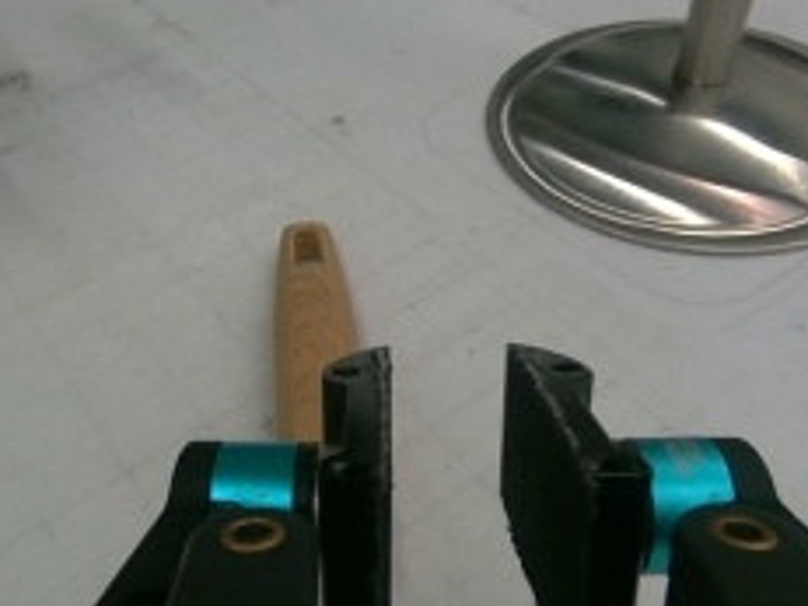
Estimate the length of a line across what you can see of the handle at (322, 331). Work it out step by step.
Real size ≈ 2.3 cm
Edge pixels: (274, 331), (358, 331)
Size in the image = 358 - 274 = 84 px
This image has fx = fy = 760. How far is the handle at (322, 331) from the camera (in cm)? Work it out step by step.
Depth = focal length * real size / size in the image = 760 * 2.3 / 84 = 20.8 cm
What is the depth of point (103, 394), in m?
0.222
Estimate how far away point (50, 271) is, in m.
0.258
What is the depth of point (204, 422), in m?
0.212
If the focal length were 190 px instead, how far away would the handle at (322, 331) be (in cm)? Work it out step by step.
Depth = focal length * real size / size in the image = 190 * 2.3 / 84 = 5.2 cm
